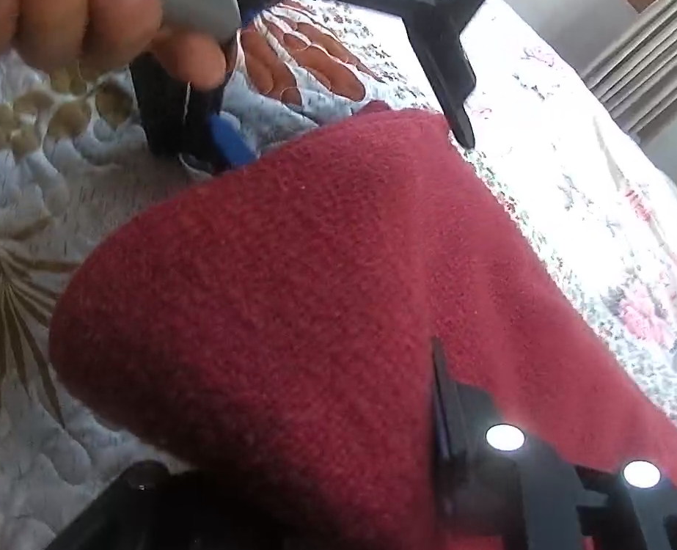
Input: please estimate depth for the dark red knitted garment at pixel column 301, row 292
Output: 101 mm
Input: Which is the more distant of the spot at column 332, row 294 and the spot at column 231, row 459?
Output: The spot at column 332, row 294
Input: From the camera, how far is the spot at column 532, row 141?
Output: 716 mm
Input: What's the distance from my viewpoint to the spot at column 527, row 10?
Output: 1423 mm
Input: how far the spot at column 607, row 251 from the dark red knitted garment at pixel column 301, row 292
Output: 704 mm
Input: Find the depth of the spot at column 385, row 473.
Output: 88 mm
